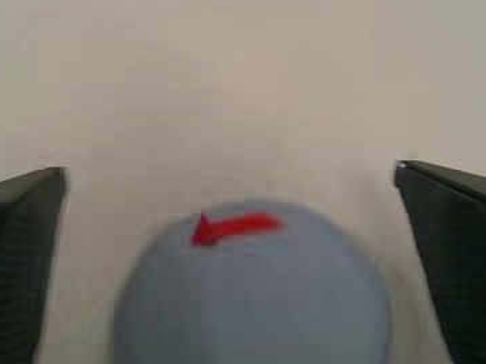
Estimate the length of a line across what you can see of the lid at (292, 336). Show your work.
Physical span ≈ 4.8 cm
Edge pixels: (113, 336), (393, 336)
Span in pixels = 393 - 113 = 280 px
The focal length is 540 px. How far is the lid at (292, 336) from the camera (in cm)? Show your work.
Distance from the camera = focal length * physical span / span in pixels = 540 * 4.8 / 280 = 9.3 cm
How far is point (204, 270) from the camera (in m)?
0.098
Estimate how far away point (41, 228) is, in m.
0.085
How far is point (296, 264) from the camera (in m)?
0.097
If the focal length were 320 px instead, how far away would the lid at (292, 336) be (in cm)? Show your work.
Distance from the camera = focal length * physical span / span in pixels = 320 * 4.8 / 280 = 5.5 cm
